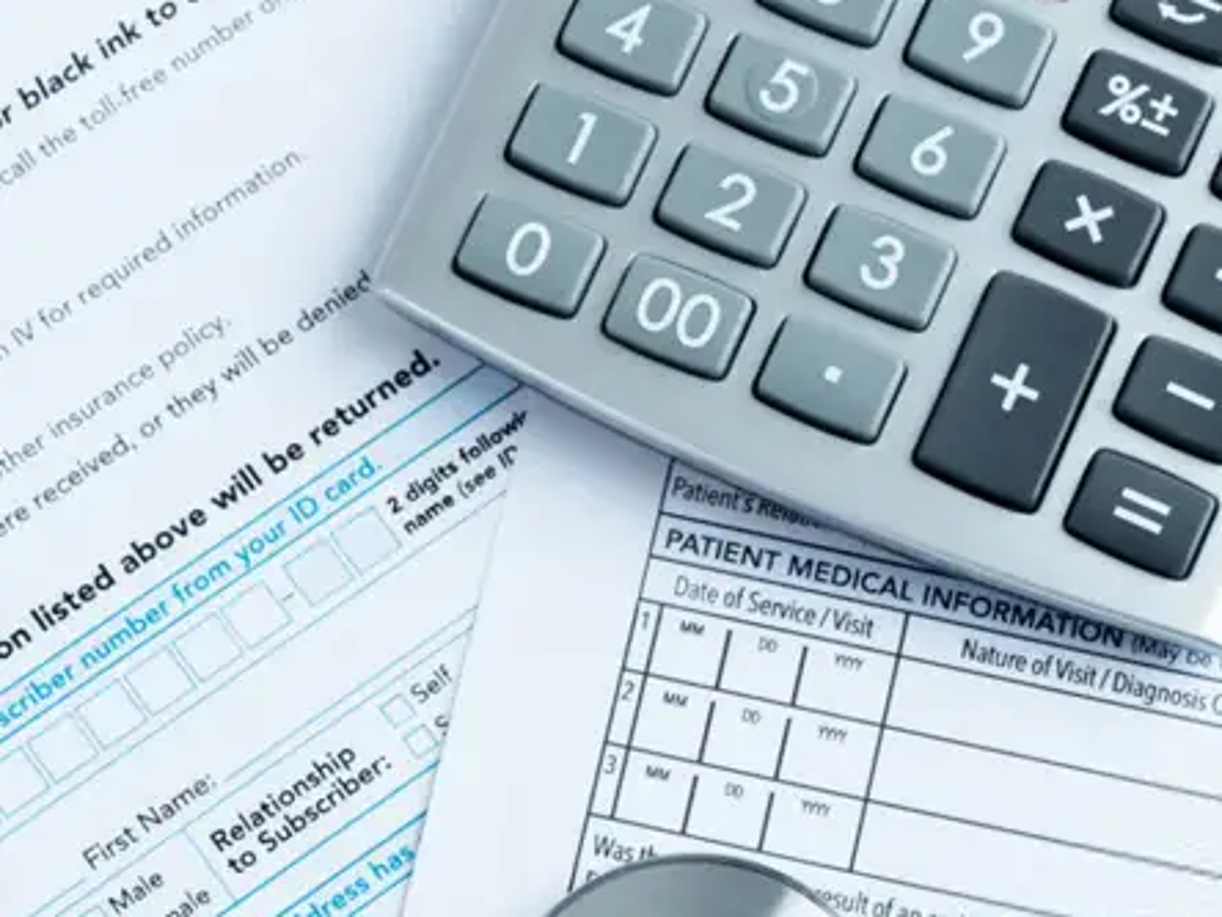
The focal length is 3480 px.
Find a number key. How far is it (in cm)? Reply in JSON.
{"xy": [730, 207], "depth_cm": 37.6}
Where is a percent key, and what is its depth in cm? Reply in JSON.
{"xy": [1138, 114], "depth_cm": 37.8}
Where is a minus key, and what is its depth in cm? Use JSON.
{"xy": [1190, 400], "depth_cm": 37.1}
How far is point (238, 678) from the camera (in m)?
0.382
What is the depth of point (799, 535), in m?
0.385
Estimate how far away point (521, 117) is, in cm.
38.1
